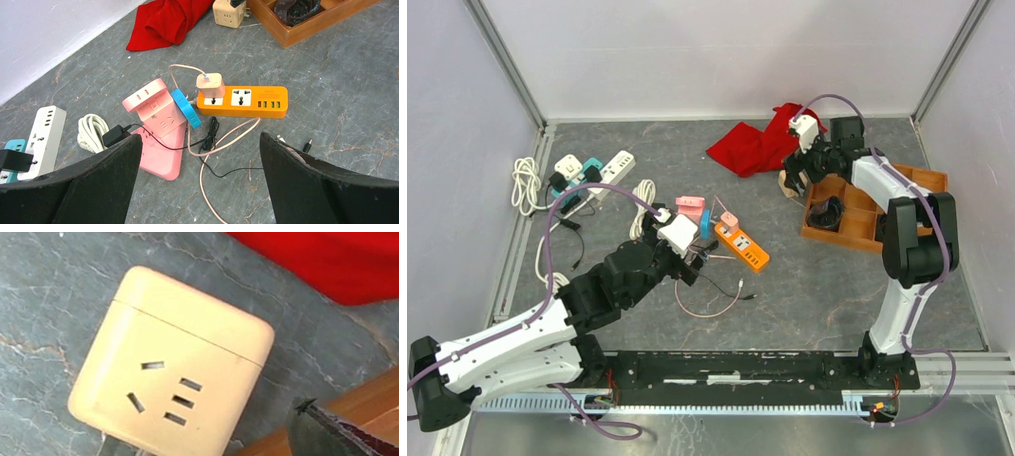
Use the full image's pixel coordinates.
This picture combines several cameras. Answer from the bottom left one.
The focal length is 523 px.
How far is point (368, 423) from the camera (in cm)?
18.6
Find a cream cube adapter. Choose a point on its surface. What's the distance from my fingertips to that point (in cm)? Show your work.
Where the fingertips would meet: pixel (140, 411), depth ≈ 15.0 cm
Cream cube adapter: pixel (173, 370), depth ≈ 17.4 cm
Forward = object depth − fingertip depth = 17.4 − 15.0 = 2.4 cm
Right of the fingertips ≈ 1.1 cm
Down from the fingertips ≈ -1.1 cm
Total distance = √(forward² + right² + down²) = √(2.4² + 1.1² + (-1.1)²) = 2.9 cm
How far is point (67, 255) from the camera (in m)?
0.230
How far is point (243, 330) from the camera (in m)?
0.175
